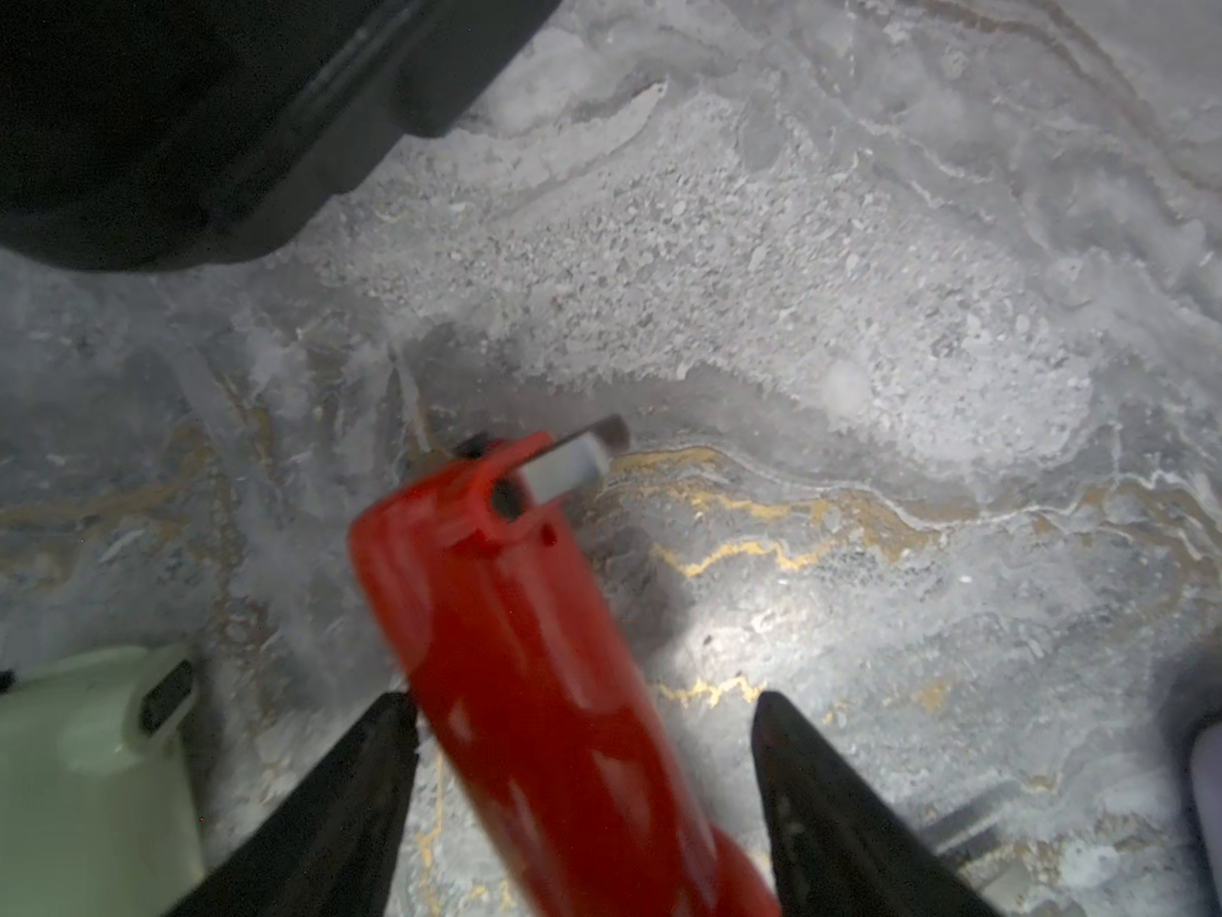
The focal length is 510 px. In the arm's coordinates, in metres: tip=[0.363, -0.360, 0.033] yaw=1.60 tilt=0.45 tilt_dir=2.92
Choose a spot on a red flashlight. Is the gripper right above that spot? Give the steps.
Red flashlight: at (535, 673)
Going straight down, the gripper lands at: (585, 723)
Offset right in the picture ≈ -0.009 m
Offset up in the picture ≈ 0.017 m
Picture right, in the arm's axes = (cos(yaw), sin(yaw)) = (cos(1.60), sin(1.60)) = (-0.029, 1.000)
Picture up, in the arm's axes = (-sin(yaw), cos(yaw)) = (-1.000, -0.029)
Move = offset right * picture right + offset up * picture up = -0.009 * (-0.029, 1.000) + 0.017 * (-1.000, -0.029) = (-0.017, -0.009) m
New position = tip + move = (0.363, -0.360) + (-0.017, -0.009) = (0.346, -0.369) m
Distance to move = sqrt((-0.017)^2 + (-0.009)^2) = 0.019 m
Lined up (within 0.02 m)? 0.019 < 0.02, so yes
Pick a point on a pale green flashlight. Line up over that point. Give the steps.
Pale green flashlight: at (21, 779)
Going straight down, the gripper lands at: (585, 723)
Offset right in the picture ≈ -0.087 m
Offset up in the picture ≈ 0.003 m
Picture right, in the arm's axes = (cos(yaw), sin(yaw)) = (cos(1.60), sin(1.60)) = (-0.029, 1.000)
Picture up, in the arm's axes = (-sin(yaw), cos(yaw)) = (-1.000, -0.029)
Move = offset right * picture right + offset up * picture up = -0.087 * (-0.029, 1.000) + 0.003 * (-1.000, -0.029) = (0.000, -0.087) m
New position = tip + move = (0.363, -0.360) + (0.000, -0.087) = (0.363, -0.447) m
Distance to move = sqrt(0.000^2 + (-0.087)^2) = 0.087 m
Lined up already (within 0.02 m)? 0.087 >= 0.02, so no
